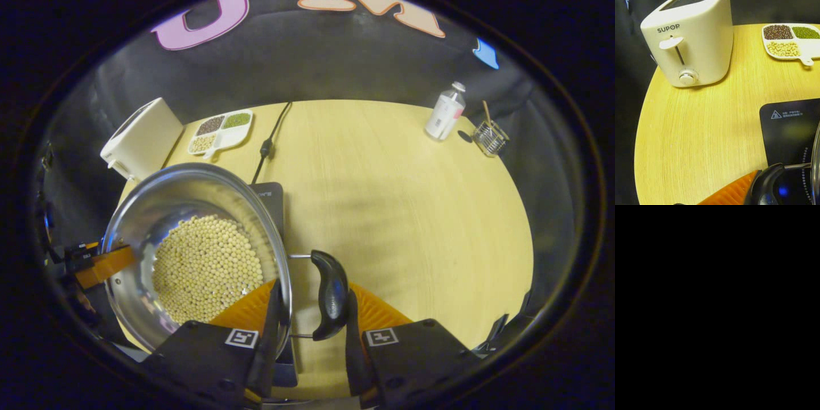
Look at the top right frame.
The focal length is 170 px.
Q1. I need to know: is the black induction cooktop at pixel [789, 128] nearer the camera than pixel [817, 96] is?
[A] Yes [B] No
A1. [A]

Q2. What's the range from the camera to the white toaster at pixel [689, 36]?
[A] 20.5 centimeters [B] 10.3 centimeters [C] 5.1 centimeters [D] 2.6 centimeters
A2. [A]

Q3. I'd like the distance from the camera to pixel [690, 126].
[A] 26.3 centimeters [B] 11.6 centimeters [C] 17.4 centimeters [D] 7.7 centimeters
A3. [A]

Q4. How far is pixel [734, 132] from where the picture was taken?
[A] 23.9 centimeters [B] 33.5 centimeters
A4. [A]

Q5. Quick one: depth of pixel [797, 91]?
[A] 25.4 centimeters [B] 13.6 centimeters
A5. [A]

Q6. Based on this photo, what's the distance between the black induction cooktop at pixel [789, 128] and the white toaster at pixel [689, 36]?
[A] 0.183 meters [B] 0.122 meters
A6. [A]

